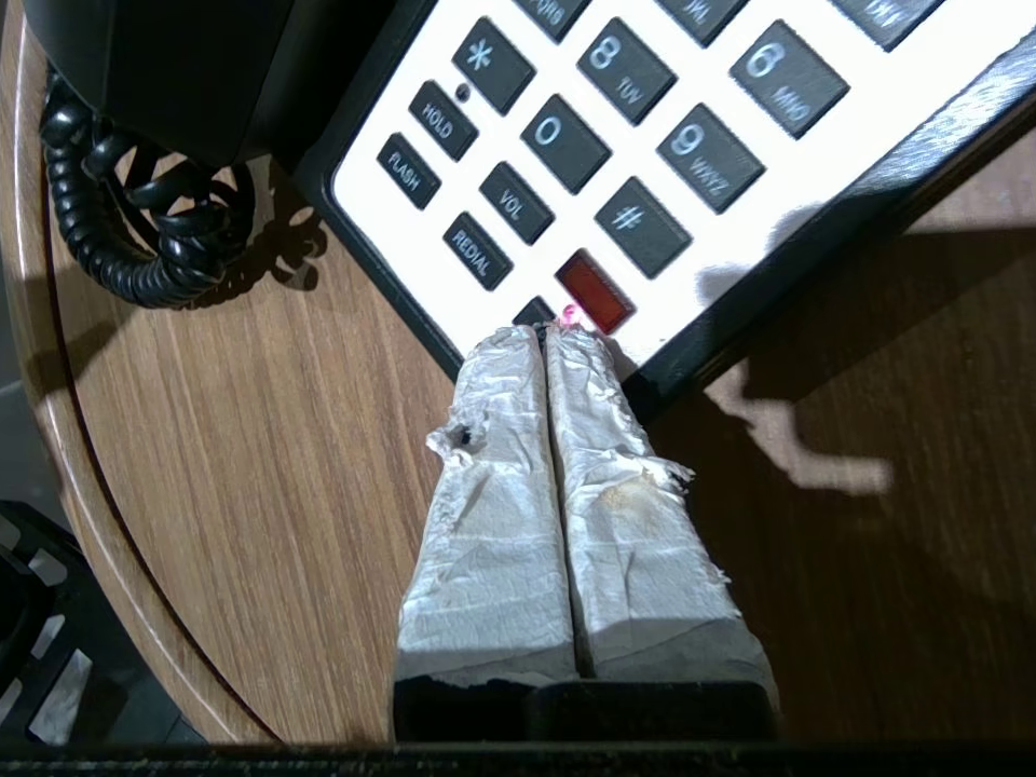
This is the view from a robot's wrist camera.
the grey keypad @ (628, 73) depth estimate: 11 cm
